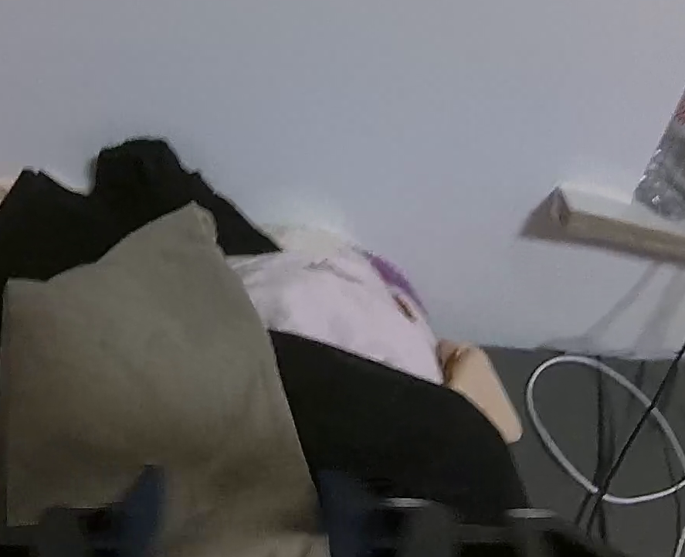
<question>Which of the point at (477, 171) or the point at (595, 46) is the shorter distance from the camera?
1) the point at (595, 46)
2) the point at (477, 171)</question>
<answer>1</answer>
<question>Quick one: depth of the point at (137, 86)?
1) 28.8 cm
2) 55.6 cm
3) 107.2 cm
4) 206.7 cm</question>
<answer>1</answer>
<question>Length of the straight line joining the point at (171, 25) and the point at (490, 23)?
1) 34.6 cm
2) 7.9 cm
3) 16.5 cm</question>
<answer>3</answer>
